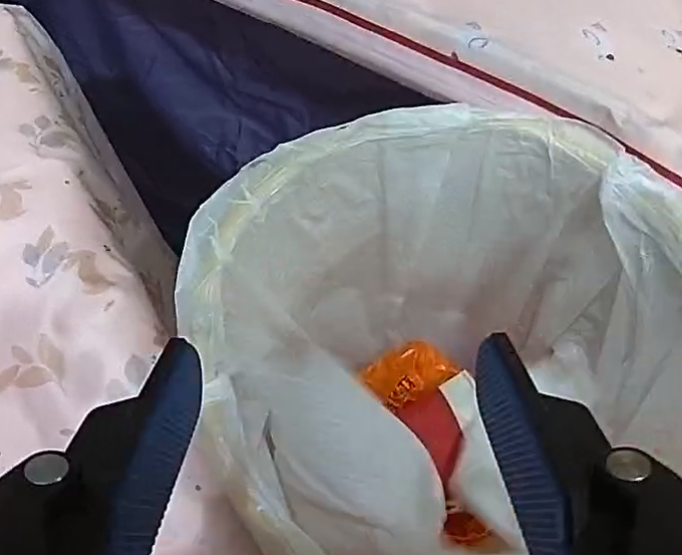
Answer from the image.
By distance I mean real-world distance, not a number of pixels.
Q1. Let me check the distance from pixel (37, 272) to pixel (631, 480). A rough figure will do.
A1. 9 inches

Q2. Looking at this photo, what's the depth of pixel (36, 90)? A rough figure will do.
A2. 12 inches

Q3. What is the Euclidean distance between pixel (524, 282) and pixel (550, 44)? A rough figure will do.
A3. 6 inches

